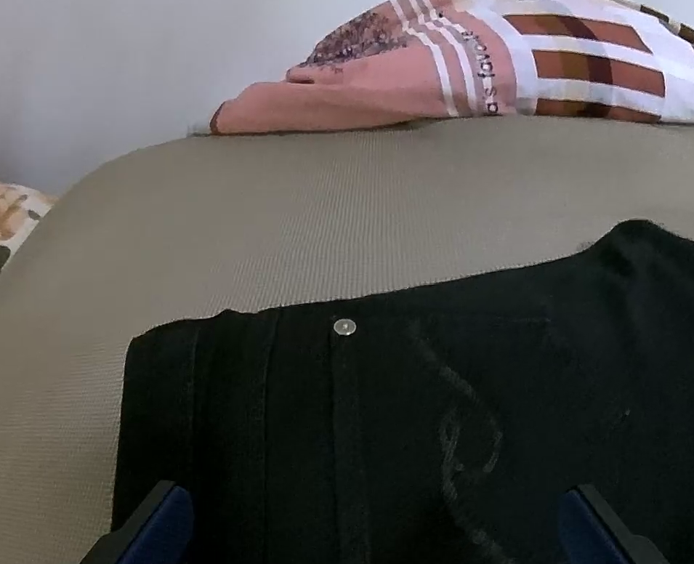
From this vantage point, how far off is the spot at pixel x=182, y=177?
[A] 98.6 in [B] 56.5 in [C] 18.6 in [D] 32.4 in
[C] 18.6 in
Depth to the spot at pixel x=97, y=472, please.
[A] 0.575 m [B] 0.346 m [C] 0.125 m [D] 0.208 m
[D] 0.208 m
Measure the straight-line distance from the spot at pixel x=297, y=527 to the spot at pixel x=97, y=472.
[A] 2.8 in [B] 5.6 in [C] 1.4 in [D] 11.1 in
[B] 5.6 in
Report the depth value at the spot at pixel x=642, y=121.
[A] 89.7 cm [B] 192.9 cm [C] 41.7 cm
[C] 41.7 cm
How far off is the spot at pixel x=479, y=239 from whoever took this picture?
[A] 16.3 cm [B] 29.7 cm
[B] 29.7 cm
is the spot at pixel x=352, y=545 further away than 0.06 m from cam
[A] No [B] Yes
[B] Yes
